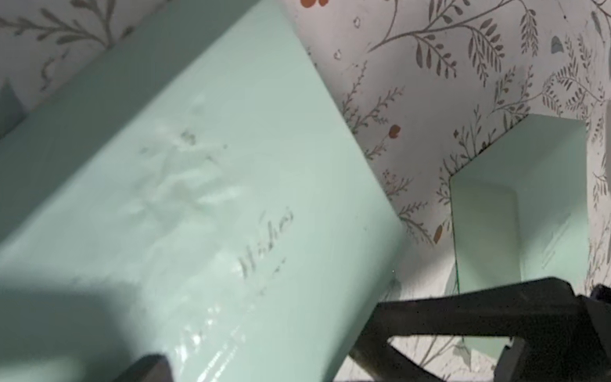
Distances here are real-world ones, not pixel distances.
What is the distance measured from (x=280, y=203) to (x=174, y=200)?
2.4 cm

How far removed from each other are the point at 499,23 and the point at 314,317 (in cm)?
18.4

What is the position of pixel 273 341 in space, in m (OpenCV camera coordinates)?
(-0.005, 0.030, 0.129)

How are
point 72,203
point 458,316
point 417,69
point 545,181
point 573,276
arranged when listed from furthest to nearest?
point 573,276, point 545,181, point 417,69, point 458,316, point 72,203

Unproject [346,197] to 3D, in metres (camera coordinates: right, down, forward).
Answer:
(0.011, 0.001, 0.135)

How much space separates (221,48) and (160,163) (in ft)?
0.074

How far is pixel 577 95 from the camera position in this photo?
346mm

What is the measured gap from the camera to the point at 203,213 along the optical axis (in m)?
0.110

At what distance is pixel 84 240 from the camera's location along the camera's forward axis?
0.318 feet

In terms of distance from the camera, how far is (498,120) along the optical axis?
0.884ft

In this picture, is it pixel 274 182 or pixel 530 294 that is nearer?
pixel 274 182

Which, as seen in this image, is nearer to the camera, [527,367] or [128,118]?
[128,118]

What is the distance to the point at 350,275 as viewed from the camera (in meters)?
0.143

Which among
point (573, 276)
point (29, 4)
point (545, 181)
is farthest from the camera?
point (573, 276)

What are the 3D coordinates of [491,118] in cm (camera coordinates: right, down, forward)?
(9.7, -3.4, 26.2)

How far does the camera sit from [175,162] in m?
0.104

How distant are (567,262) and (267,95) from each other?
231 mm

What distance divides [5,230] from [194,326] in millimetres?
37

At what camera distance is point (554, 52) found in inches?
11.99

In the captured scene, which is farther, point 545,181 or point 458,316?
point 545,181

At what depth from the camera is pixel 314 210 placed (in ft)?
0.422

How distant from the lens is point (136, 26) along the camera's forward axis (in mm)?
134
